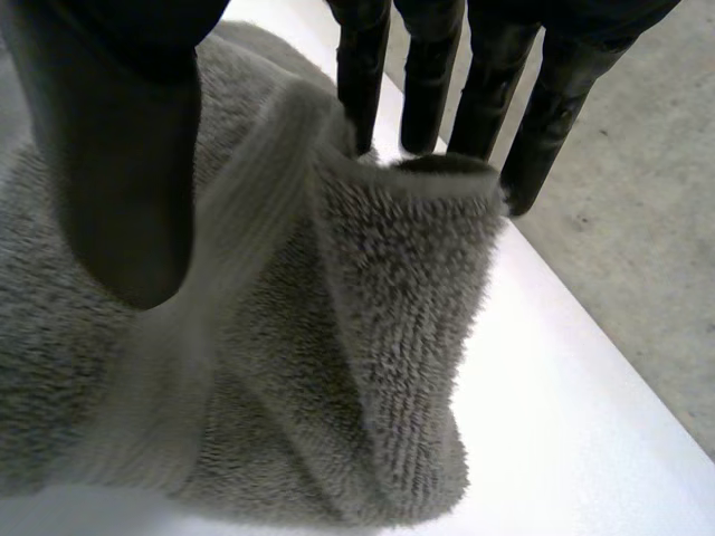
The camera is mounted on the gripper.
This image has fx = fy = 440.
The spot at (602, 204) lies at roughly 23.3 in from the camera.
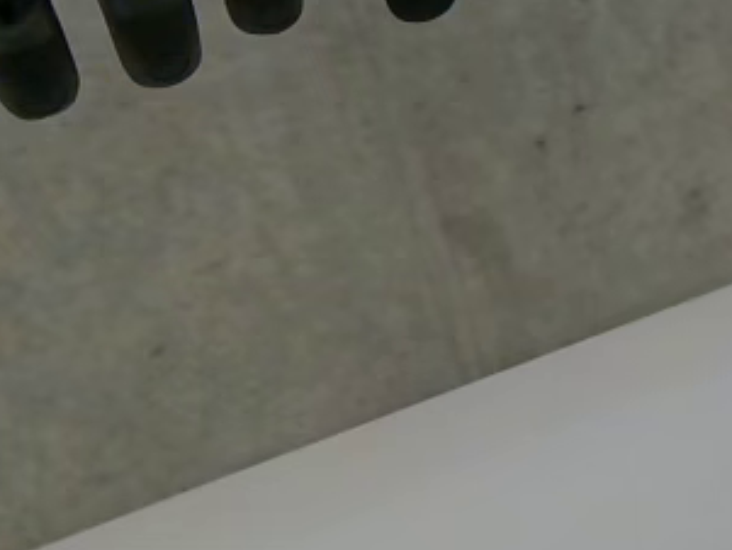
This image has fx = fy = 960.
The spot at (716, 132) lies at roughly 29.0 in from the camera.
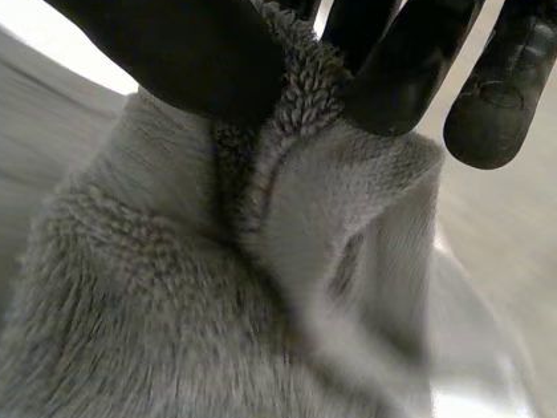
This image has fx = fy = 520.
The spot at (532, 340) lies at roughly 22.4 in from the camera.
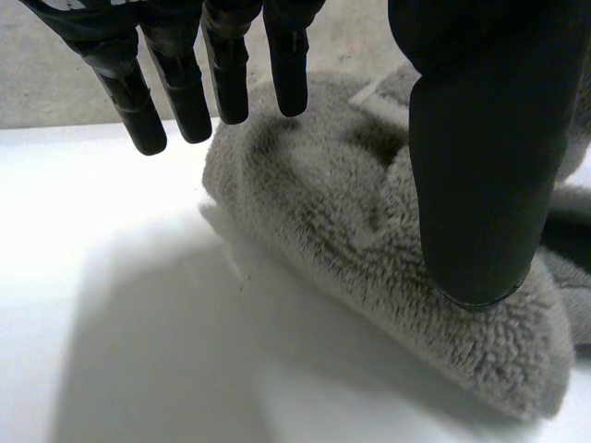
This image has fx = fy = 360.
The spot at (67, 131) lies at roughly 22.0 in from the camera.
